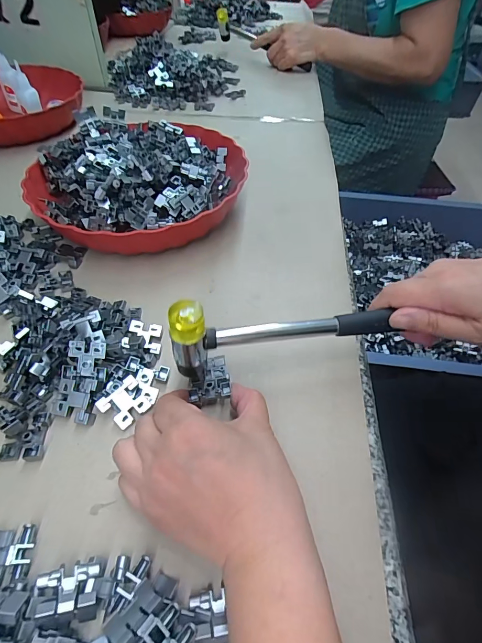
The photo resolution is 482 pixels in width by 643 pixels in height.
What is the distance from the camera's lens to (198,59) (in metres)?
0.78

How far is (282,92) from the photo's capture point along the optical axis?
72.0 centimetres

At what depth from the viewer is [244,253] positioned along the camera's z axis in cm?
38.2

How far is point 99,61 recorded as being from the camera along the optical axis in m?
0.71

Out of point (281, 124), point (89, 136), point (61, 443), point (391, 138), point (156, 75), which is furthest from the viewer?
point (391, 138)

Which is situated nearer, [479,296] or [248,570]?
[248,570]

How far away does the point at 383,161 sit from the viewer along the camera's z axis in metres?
0.84

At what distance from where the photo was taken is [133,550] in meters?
0.21

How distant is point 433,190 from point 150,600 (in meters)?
1.07

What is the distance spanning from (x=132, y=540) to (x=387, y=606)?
0.15m

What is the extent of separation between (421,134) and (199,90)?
0.51 m

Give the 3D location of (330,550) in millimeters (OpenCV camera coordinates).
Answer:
(53, 135, 210)

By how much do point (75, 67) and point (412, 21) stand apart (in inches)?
25.96

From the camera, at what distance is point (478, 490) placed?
0.696 ft

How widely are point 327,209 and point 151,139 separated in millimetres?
234

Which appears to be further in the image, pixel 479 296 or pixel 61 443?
pixel 61 443

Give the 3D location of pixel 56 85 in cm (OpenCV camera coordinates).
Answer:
(-34.8, -44.6, 67.0)

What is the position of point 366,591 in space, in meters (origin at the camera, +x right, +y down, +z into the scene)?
(0.070, 0.151, 0.198)

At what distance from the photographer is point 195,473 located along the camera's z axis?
7.17 inches

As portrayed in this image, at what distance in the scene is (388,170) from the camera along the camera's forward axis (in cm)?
86.5

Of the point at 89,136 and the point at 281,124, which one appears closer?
the point at 89,136

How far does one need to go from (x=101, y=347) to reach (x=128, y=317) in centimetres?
5.3

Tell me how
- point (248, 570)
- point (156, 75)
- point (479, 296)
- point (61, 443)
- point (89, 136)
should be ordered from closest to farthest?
point (248, 570)
point (479, 296)
point (61, 443)
point (89, 136)
point (156, 75)
